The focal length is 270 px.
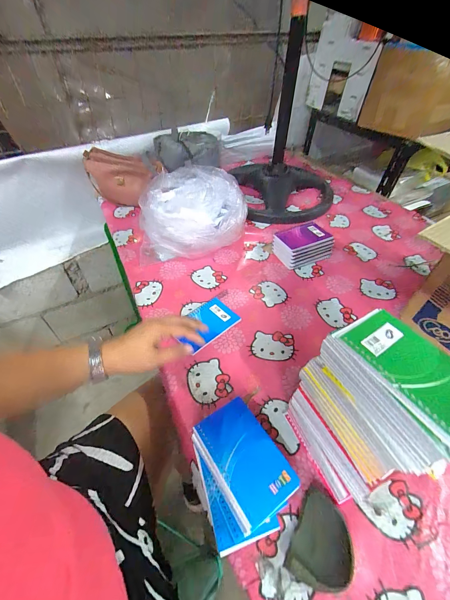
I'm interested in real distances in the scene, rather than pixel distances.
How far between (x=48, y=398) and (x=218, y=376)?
0.842 ft

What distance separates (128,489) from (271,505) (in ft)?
0.743

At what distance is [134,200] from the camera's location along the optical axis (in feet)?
2.715

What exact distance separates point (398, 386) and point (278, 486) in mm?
205

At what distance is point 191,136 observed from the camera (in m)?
0.840

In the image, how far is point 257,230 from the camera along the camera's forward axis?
82.6cm

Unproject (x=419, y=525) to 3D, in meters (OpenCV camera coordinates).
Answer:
(0.250, 0.290, 0.344)

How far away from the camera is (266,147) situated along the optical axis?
1.095 m

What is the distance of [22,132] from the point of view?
812mm

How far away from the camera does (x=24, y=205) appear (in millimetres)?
858

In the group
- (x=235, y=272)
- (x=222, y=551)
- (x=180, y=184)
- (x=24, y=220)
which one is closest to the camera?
(x=222, y=551)

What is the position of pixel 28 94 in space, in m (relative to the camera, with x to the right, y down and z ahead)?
(-0.535, -0.559, 0.729)

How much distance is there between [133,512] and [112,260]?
911 mm

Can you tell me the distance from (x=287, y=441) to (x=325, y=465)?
0.213 feet

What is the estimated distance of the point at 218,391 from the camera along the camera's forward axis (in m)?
0.467

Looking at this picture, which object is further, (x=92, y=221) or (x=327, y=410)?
(x=92, y=221)

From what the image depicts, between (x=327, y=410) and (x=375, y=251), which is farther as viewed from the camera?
(x=375, y=251)

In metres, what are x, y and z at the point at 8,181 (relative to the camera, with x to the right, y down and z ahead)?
(-0.641, -0.352, 0.793)

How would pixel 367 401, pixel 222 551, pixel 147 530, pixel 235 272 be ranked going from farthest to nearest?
pixel 235 272 → pixel 147 530 → pixel 222 551 → pixel 367 401

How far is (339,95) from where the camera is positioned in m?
1.086

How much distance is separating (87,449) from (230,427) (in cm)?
23.5

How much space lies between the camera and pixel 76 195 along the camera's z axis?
88.1 cm

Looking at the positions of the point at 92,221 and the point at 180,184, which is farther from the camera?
the point at 92,221
